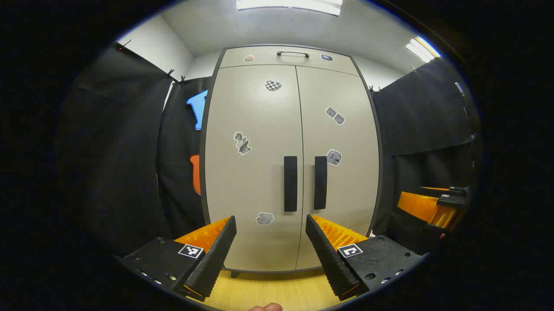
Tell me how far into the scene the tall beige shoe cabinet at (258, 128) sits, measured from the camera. ~32.8 centimetres
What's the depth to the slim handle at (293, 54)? ~35.3 centimetres
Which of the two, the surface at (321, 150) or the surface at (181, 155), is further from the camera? The surface at (181, 155)
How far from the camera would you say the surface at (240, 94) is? ~33.0 centimetres
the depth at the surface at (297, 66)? ~34.9 centimetres
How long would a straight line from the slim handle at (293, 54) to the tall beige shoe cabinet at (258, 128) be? ~33.5 centimetres
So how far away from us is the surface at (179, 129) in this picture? ~71.5 centimetres
